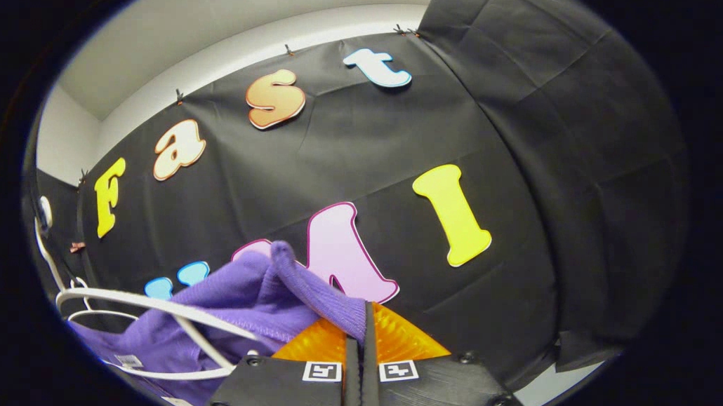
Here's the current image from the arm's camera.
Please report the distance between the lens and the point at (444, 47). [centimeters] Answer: The camera is 68.9 centimeters from the point at (444, 47).
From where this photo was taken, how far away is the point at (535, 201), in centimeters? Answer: About 60.3 centimeters from the camera.
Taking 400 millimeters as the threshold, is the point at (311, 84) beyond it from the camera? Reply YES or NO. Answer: YES
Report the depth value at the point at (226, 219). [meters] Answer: 0.489 meters or so.
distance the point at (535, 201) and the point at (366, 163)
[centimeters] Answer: roughly 59.4 centimeters
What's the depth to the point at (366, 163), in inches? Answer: The point at (366, 163) sits about 22.3 inches away.
